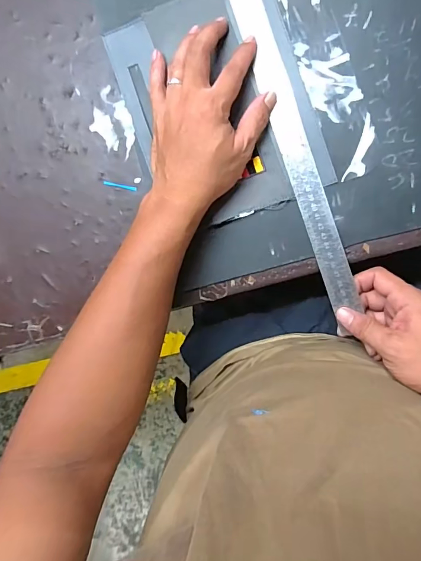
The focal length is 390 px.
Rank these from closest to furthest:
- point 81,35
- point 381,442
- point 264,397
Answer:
point 381,442 → point 264,397 → point 81,35

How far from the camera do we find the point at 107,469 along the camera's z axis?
36.3 centimetres

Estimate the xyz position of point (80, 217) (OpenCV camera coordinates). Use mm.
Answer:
(-133, -71, 438)

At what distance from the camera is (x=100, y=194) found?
1.395 ft

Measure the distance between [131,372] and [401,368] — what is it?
233 mm

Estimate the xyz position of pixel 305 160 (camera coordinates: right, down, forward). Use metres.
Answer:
(0.094, -0.119, 0.363)

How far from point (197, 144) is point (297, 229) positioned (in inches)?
4.89

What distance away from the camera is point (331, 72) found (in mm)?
348

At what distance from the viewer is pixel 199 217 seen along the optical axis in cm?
36.3

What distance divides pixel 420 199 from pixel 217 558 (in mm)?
321

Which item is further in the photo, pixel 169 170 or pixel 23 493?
pixel 169 170

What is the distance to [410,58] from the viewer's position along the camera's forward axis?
1.067 ft

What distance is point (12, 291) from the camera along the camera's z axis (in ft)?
1.517

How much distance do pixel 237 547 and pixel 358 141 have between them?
33.0cm

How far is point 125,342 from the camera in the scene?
1.155 ft

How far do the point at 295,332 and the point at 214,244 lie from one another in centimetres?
15.1

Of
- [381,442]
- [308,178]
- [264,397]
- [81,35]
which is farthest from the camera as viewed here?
[81,35]

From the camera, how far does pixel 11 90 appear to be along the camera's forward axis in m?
0.434

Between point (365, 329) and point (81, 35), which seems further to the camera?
point (81, 35)

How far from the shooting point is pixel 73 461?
331mm

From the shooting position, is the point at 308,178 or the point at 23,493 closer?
the point at 23,493

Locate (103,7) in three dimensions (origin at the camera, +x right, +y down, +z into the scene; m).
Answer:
(-0.104, -0.277, 0.395)

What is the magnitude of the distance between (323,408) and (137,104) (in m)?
0.337
